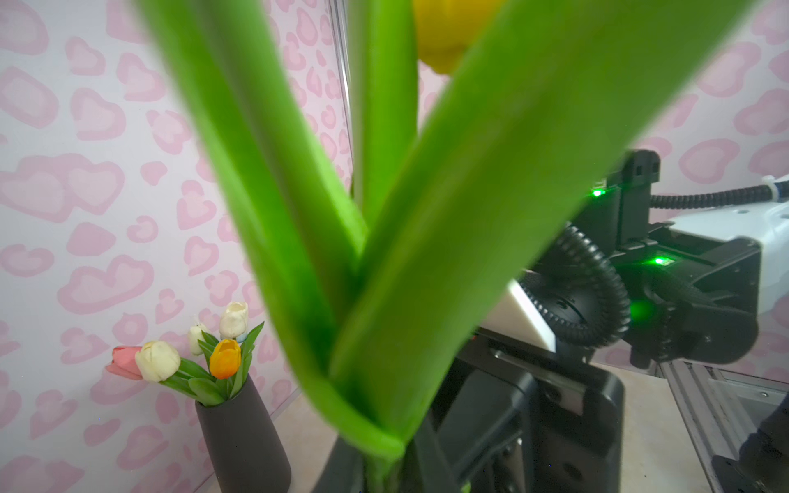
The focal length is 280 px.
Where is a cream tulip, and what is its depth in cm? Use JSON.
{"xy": [157, 358], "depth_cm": 30.3}
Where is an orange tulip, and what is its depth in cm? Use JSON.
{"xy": [226, 356], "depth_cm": 30.9}
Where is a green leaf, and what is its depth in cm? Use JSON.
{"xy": [204, 387], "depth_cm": 35.2}
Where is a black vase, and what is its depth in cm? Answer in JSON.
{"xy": [242, 438], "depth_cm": 38.8}
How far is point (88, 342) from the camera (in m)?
0.38
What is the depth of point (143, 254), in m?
0.42
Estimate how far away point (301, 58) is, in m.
0.65
